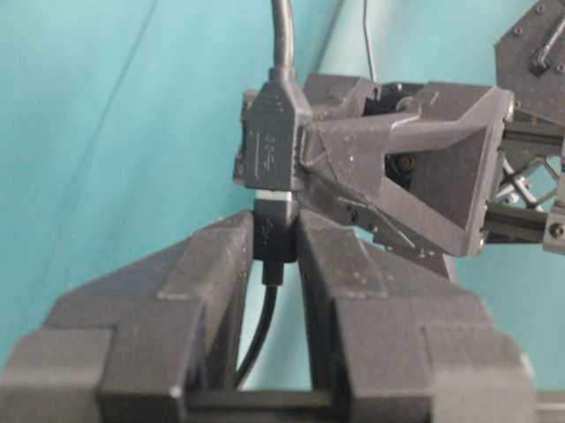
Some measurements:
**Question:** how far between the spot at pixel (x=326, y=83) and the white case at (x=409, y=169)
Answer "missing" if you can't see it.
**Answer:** missing

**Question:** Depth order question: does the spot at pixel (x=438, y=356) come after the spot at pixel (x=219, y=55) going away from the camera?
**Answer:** No.

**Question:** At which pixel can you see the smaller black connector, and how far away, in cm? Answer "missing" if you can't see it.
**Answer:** (x=274, y=241), 15.2 cm

